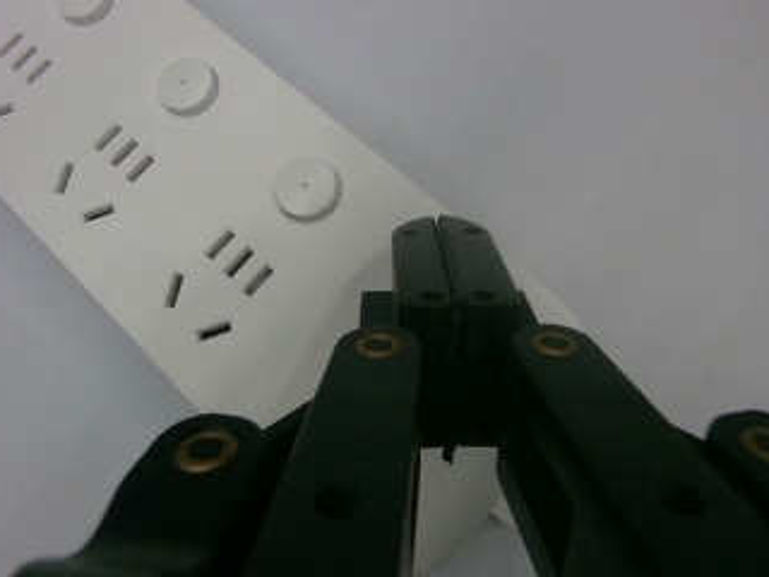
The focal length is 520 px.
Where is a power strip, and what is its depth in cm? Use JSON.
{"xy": [198, 191], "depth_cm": 12.1}
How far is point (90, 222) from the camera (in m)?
0.12
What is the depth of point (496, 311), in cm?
8.2
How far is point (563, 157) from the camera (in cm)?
14.6
